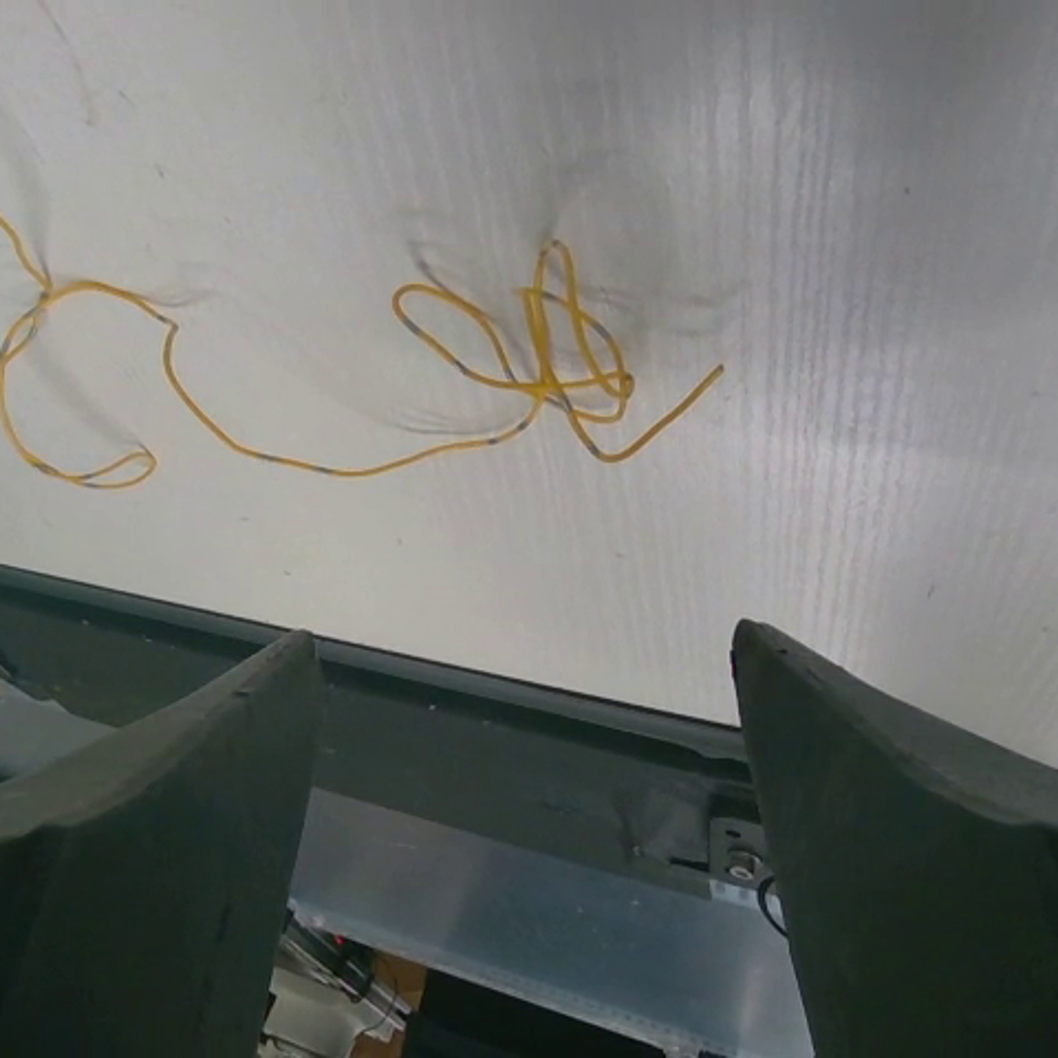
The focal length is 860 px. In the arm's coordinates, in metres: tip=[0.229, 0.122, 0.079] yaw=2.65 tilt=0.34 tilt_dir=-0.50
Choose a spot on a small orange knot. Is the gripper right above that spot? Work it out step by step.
Small orange knot: pixel (545, 364)
Where the gripper would land: (635, 391)
Gap right in the picture ≈ -0.022 m
Gap up in the picture ≈ 0.002 m
Picture right, in the arm's axes = (cos(yaw), sin(yaw)) = (cos(2.65), sin(2.65)) = (-0.882, 0.472)
Picture up, in the arm's axes = (-sin(yaw), cos(yaw)) = (-0.472, -0.882)
Move = gap right · picture right + gap up · picture up = -0.022 · (-0.882, 0.472) + 0.002 · (-0.472, -0.882) = (0.018, -0.012) m
Target = tip + move = (0.229, 0.122) + (0.018, -0.012) = (0.247, 0.110) m
Distance to move = √(0.018² + (-0.012)²) = 0.022 m
Lined up (within 0.02 m)? 0.022 ≥ 0.02, so no
